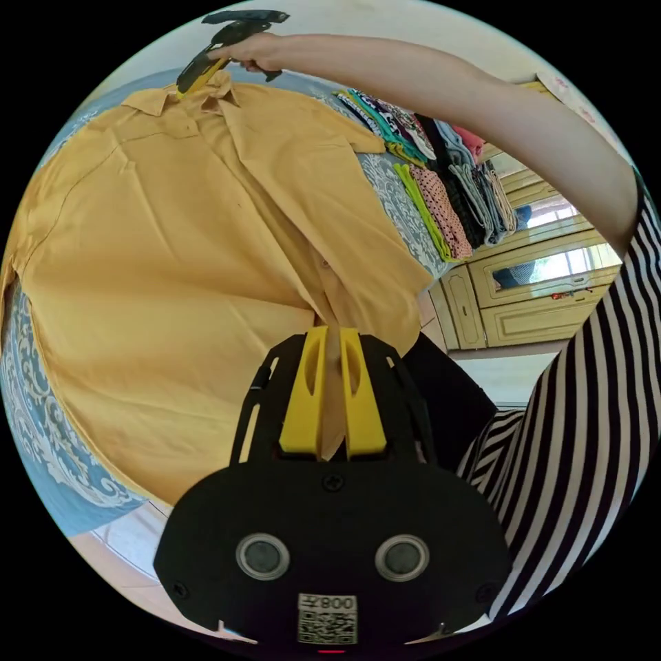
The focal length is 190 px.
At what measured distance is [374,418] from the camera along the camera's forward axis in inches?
2.79

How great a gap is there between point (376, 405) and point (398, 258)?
353mm

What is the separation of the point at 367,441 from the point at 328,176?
0.418m

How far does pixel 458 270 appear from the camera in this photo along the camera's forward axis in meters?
1.385

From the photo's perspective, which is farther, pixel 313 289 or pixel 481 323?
pixel 481 323

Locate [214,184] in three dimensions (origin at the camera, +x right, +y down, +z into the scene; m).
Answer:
(-0.158, -0.202, 0.176)

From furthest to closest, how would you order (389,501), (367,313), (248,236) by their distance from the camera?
(367,313), (248,236), (389,501)

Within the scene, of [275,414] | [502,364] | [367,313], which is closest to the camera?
[275,414]

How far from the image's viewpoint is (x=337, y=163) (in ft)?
1.019

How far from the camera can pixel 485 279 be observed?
1.248 meters

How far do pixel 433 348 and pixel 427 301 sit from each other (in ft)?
5.058

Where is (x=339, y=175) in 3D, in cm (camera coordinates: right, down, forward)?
(1.0, -32.7, 31.0)

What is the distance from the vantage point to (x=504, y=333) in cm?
128.8

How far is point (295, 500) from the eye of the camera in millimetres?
42

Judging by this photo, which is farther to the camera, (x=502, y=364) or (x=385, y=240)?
(x=502, y=364)

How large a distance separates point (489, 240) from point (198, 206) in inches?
48.90

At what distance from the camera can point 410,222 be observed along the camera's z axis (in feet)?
1.555

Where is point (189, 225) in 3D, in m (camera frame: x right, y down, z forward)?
(-0.172, -0.132, 0.167)

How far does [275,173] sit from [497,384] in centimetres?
214.3

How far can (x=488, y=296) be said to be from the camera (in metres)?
1.283

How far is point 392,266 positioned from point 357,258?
0.084 m

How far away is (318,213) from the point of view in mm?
274
